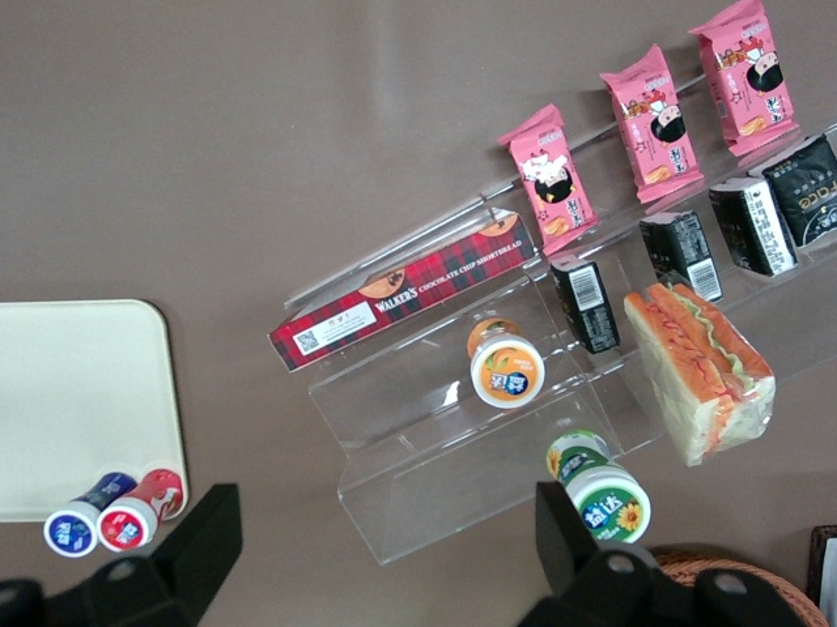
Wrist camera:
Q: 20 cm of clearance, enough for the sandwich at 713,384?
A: yes
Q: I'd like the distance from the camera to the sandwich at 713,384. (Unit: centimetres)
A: It's 30.1 cm away.
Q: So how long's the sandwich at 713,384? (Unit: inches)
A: I'd guess 4.6 in.
